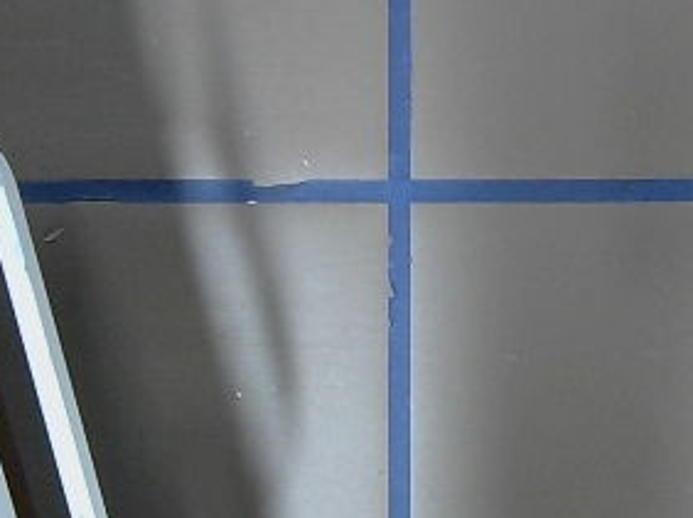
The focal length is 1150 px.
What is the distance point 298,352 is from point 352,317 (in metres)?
0.03

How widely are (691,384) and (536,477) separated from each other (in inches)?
3.13

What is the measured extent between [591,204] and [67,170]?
22.4 cm

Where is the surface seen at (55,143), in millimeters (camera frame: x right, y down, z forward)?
(-123, -49, 507)

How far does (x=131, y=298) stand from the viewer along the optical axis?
510mm

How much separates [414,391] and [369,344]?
0.093 feet

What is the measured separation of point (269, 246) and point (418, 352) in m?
0.08

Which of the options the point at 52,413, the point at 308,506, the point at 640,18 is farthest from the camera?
the point at 308,506

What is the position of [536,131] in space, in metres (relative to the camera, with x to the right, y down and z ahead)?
(0.081, -0.054, 0.488)

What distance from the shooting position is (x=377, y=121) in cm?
49.4

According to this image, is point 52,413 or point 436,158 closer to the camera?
point 52,413

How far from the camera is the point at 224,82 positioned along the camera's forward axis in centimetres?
49.9

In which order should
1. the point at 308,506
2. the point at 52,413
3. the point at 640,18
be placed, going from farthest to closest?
the point at 308,506 → the point at 640,18 → the point at 52,413

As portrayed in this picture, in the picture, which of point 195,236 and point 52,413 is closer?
point 52,413

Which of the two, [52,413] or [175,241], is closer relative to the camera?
[52,413]

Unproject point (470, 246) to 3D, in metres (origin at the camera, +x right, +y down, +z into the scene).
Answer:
(0.054, -0.005, 0.495)

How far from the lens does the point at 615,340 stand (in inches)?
19.38

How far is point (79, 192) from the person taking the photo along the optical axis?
1.668 feet

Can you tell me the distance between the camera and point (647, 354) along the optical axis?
0.49m

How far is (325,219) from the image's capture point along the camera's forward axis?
19.66 inches

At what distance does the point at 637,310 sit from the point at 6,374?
10.93 inches

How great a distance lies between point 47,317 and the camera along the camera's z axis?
0.38 m

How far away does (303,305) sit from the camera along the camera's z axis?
503 mm
